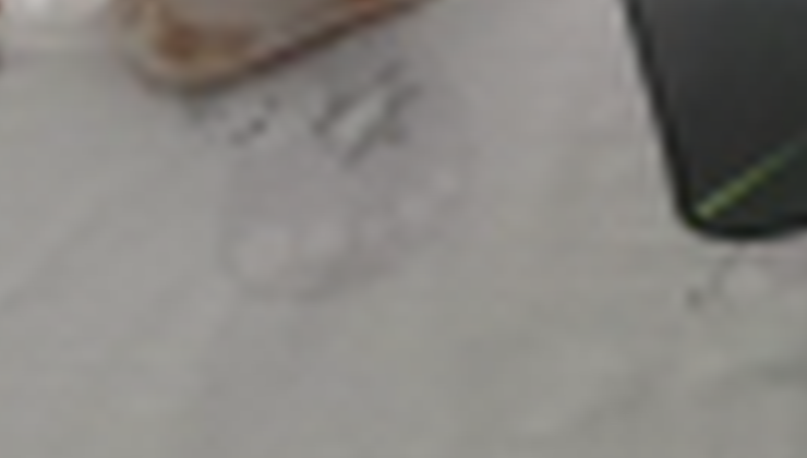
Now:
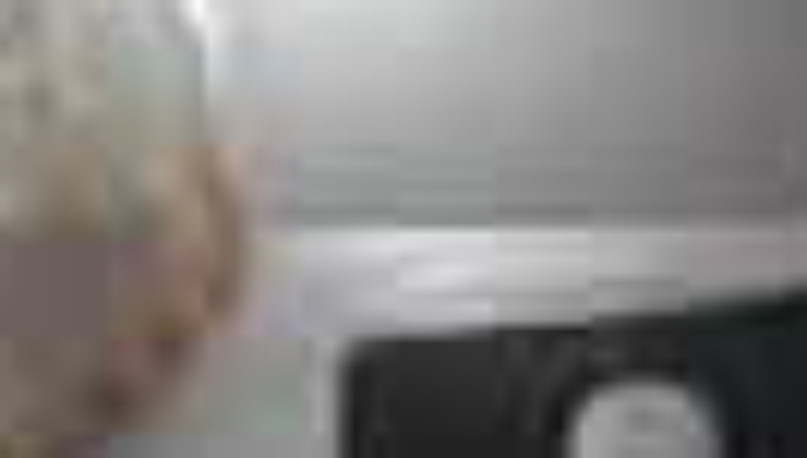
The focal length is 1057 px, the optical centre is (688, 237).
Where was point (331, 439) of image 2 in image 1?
[617, 21]
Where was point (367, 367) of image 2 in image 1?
out of view
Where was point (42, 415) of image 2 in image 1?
out of view
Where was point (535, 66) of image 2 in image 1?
out of view
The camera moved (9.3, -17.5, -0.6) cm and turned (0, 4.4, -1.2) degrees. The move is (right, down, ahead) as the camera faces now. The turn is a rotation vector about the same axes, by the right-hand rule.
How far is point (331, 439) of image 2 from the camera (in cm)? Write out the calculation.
Same point in image 1: (617, 21)
Lens distortion: too large to triangulate
Depth by eye ≈ 42.7 cm
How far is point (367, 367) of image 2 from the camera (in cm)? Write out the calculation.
Same point in image 1: out of view, so can't triangulate
Depth by eye ≈ 45.8 cm
